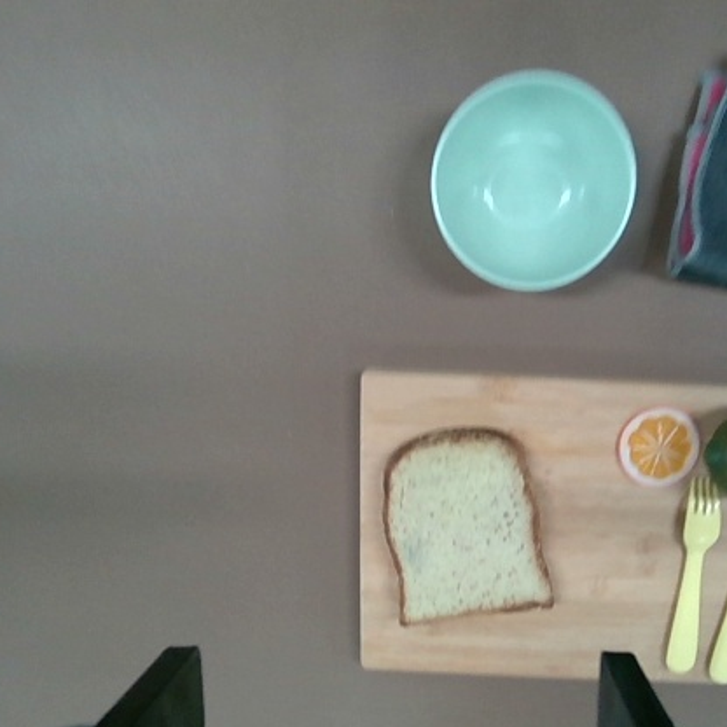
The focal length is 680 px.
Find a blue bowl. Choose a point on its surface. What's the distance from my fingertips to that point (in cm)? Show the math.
Where the fingertips would meet: pixel (407, 668), depth: about 16.4 cm
Blue bowl: pixel (535, 165), depth: about 43.1 cm
Forward = object depth - fingertip depth = 43.1 - 16.4 = 26.7 cm
Right of the fingertips: about 6.4 cm
Down from the fingertips: about -22.4 cm
Distance = sqrt(forward^2 + right^2 + down^2) = sqrt(26.7^2 + 6.4^2 + (-22.4)^2) = 35.4 cm
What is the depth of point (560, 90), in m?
0.392
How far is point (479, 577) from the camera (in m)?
0.512
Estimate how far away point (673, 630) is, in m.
0.517
